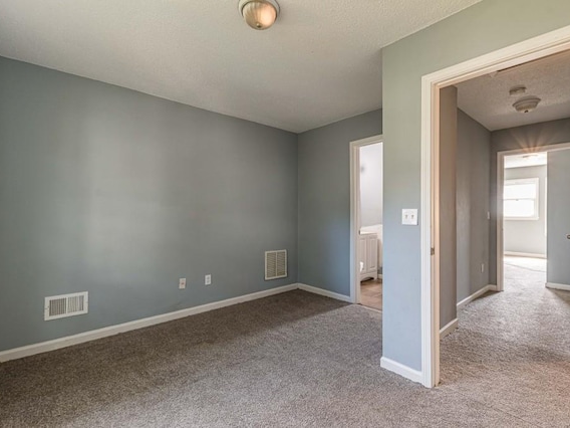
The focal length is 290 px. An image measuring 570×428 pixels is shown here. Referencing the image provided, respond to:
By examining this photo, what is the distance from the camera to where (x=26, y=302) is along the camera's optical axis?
2.50 m

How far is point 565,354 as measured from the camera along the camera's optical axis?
2293 millimetres

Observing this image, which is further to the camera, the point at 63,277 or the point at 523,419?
the point at 63,277

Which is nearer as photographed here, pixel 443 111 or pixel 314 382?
pixel 314 382

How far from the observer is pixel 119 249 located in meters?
2.95

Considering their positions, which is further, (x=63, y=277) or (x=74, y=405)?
(x=63, y=277)

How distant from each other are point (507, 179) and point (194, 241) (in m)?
8.80

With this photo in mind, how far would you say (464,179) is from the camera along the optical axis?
140 inches

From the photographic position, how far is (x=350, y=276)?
3822mm

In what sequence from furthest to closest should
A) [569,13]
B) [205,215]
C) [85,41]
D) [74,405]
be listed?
1. [205,215]
2. [85,41]
3. [74,405]
4. [569,13]

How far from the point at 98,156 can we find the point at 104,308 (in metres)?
1.46

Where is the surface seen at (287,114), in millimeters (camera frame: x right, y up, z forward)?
(39, 1276, 3696)

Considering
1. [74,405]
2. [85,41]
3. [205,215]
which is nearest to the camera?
[74,405]

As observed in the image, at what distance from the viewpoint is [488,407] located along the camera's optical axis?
1.68m

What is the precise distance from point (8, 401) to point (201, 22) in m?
2.71

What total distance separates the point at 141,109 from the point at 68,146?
30.6 inches

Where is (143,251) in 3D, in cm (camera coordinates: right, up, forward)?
(-148, -39, 309)

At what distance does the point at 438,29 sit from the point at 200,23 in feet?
5.18

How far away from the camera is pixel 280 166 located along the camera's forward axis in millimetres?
4332

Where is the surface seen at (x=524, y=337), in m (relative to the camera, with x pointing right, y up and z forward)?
(2.26, -1.16, 2.62)

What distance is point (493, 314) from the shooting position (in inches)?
126

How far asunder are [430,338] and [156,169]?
2.99 metres

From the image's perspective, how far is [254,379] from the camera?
2.07m
